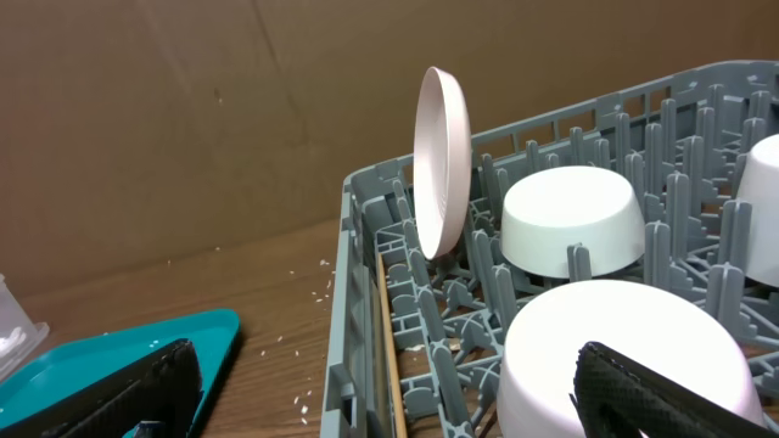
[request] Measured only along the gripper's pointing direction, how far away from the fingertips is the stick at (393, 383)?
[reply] 0.133 m
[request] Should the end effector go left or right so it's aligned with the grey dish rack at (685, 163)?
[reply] Right
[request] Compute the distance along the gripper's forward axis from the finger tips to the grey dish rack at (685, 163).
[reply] 0.297 m
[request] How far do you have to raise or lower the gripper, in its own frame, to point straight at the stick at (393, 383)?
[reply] Down by 0.151 m
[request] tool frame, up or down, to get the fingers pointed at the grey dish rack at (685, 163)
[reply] Down
